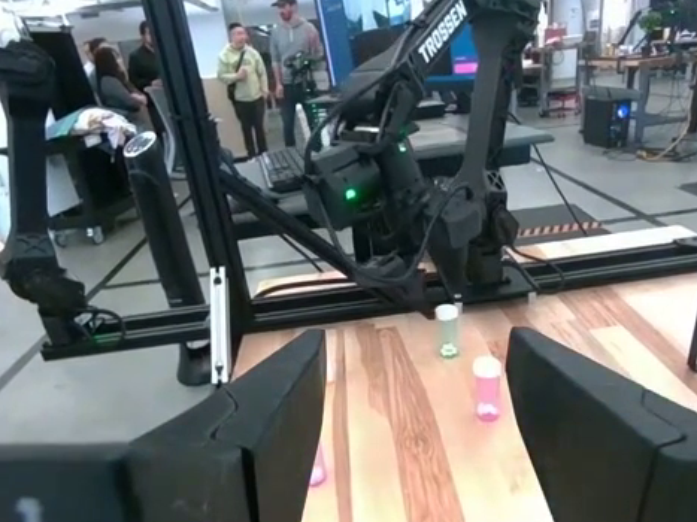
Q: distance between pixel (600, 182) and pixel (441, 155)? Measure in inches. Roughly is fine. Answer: 133
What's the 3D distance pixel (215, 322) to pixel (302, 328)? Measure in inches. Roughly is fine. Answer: 5
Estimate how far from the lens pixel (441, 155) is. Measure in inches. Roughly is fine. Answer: 42
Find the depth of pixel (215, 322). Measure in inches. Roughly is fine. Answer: 25
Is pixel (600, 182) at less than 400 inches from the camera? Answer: Yes.
